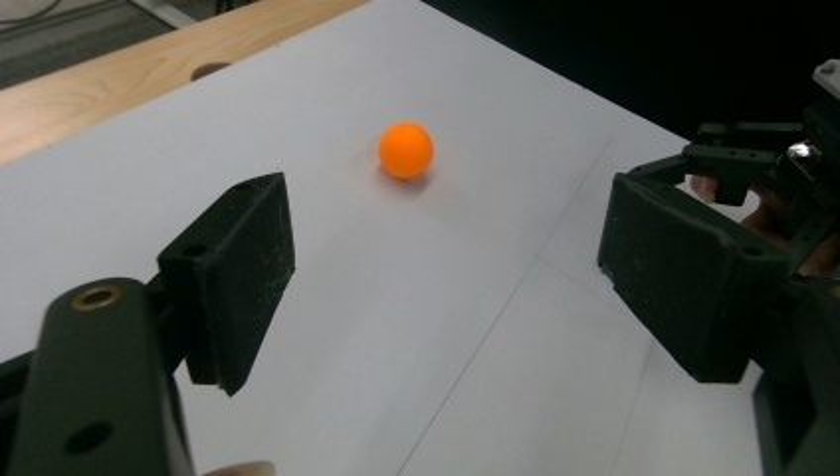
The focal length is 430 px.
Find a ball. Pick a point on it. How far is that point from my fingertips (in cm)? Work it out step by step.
Where the fingertips would meet: pixel (438, 219), depth: about 10.8 cm
Ball: pixel (407, 149), depth: about 29.7 cm
Forward = object depth - fingertip depth = 29.7 - 10.8 = 18.9 cm
Right of the fingertips: about -1.3 cm
Down from the fingertips: about -5.6 cm
Total distance = sqrt(forward^2 + right^2 + down^2) = sqrt(18.9^2 + (-1.3)^2 + (-5.6)^2) = 19.8 cm
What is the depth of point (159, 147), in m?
0.30
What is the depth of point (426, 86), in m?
0.41
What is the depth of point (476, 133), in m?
0.38
